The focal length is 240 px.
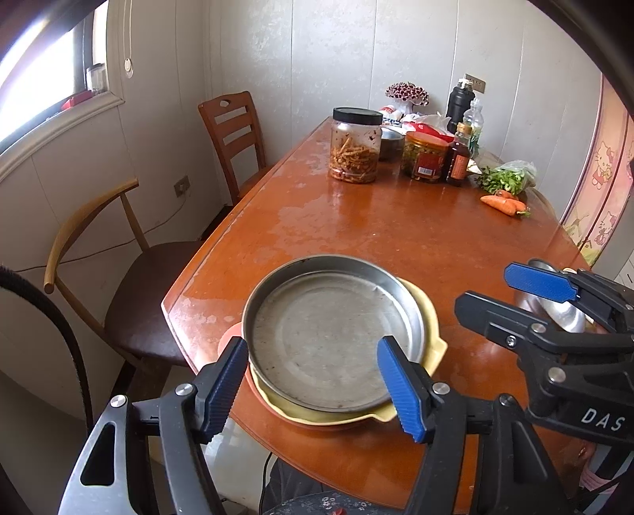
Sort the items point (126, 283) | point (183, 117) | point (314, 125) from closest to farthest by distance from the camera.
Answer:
point (126, 283) → point (183, 117) → point (314, 125)

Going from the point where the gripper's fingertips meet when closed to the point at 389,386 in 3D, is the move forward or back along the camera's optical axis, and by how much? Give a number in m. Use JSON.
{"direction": "back", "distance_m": 0.036}

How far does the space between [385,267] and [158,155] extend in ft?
3.532

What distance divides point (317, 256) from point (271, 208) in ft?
0.600

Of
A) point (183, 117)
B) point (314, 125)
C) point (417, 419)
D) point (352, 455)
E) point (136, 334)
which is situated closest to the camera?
point (417, 419)

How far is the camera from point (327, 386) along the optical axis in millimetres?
157

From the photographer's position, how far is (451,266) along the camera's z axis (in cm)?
28.4

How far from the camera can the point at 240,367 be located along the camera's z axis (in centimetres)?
10.3

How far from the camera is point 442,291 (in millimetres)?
255

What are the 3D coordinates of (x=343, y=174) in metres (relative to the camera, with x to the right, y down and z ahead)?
(0.054, -0.193, 0.425)

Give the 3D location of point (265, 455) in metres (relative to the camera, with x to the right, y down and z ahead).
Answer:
(-0.175, 0.638, 0.684)

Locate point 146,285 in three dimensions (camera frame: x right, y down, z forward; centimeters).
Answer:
(-53.6, 2.7, 64.4)

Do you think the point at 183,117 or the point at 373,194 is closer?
the point at 373,194

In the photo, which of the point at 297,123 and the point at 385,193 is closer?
the point at 385,193

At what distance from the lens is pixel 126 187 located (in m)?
0.589

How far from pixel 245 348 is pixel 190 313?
0.152 m

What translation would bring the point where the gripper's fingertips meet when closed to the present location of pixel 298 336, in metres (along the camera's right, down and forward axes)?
(-0.012, 0.011, 0.055)

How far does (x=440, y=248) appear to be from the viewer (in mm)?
308

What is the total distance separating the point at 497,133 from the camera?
33.66 inches

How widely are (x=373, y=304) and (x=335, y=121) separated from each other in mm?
341

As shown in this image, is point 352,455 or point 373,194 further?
point 373,194

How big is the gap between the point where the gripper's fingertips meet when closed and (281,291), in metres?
0.088

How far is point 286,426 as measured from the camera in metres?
0.160

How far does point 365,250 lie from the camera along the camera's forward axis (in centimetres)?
30.1

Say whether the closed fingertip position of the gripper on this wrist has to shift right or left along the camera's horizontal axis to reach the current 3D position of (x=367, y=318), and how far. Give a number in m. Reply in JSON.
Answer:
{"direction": "right", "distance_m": 0.044}

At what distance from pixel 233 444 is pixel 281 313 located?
32.12 inches

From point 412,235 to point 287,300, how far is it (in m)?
0.219
